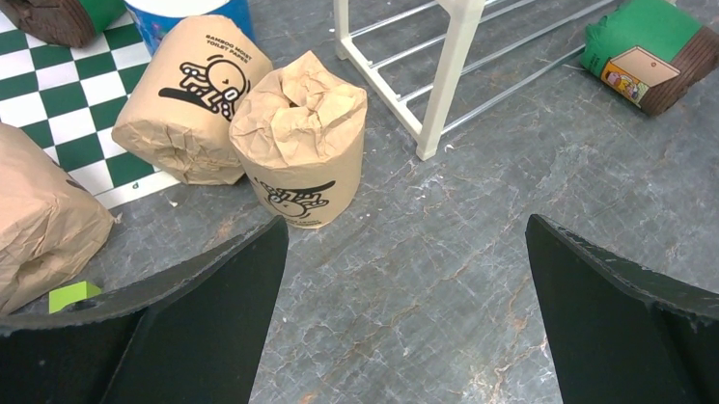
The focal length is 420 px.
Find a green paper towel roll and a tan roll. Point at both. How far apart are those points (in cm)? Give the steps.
Green paper towel roll: at (60, 3), depth ~ 41.2 cm
Tan roll: at (207, 67), depth ~ 35.0 cm
Difference across the image ~ 19.6 cm
Depth difference = 41.2 - 35.0 = 6.2 cm
Straight-line distance = sqrt(difference across the image**2 + depth difference**2) = sqrt(19.6**2 + 6.2**2) = 20.6 cm
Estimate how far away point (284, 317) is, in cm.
35.6
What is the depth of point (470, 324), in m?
0.373
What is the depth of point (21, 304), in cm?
32.3
